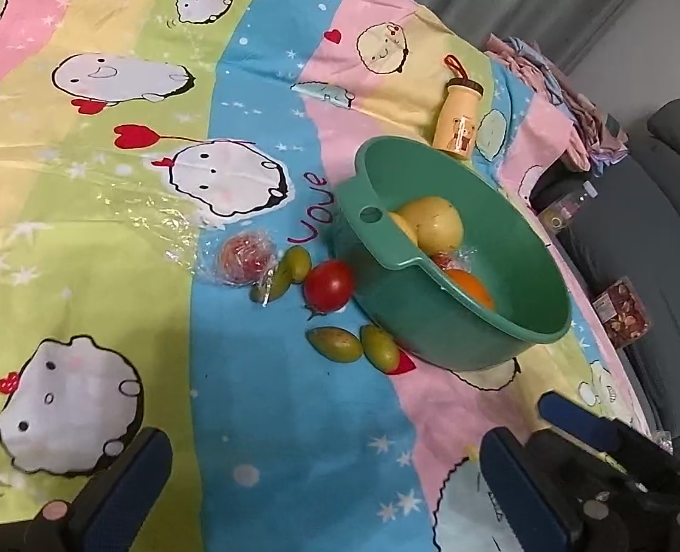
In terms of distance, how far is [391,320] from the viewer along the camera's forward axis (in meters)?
0.230

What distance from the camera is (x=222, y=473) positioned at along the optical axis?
0.456 ft

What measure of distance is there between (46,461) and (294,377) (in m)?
0.134

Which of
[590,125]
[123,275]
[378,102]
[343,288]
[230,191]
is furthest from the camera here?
[590,125]

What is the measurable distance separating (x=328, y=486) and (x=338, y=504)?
10 millimetres

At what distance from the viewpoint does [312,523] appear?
0.140 m

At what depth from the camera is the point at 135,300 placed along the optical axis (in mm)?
177

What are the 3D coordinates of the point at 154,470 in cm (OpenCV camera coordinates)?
(-5.2, 5.3, 8.4)

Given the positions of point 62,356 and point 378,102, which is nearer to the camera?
point 62,356

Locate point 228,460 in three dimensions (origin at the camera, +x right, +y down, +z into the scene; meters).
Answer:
(-0.050, 0.080, 0.145)

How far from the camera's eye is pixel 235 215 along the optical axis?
10.03 inches

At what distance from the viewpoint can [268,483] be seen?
14.5 cm

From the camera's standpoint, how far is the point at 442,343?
0.221m

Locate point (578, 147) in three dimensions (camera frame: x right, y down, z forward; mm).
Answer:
(531, -306, 678)

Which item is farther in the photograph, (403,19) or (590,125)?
(590,125)

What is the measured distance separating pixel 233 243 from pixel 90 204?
104 millimetres

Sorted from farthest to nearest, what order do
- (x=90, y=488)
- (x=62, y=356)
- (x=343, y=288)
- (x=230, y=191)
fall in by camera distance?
1. (x=230, y=191)
2. (x=343, y=288)
3. (x=62, y=356)
4. (x=90, y=488)

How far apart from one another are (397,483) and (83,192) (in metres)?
0.262

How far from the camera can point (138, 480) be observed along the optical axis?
7.5 centimetres

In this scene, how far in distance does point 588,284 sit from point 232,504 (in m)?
0.871

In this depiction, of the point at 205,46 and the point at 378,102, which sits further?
the point at 378,102

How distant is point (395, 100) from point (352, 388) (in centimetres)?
51.8

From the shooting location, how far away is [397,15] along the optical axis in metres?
0.476
